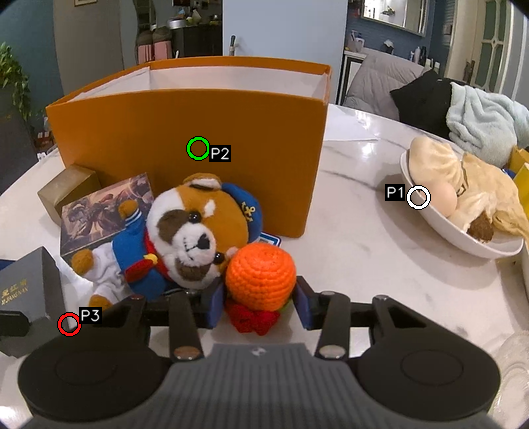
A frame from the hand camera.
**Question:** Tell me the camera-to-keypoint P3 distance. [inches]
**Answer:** It's 5.3 inches away.

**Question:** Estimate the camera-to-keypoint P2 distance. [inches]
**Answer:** Depth: 6.6 inches.

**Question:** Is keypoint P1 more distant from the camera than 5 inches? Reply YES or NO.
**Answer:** YES

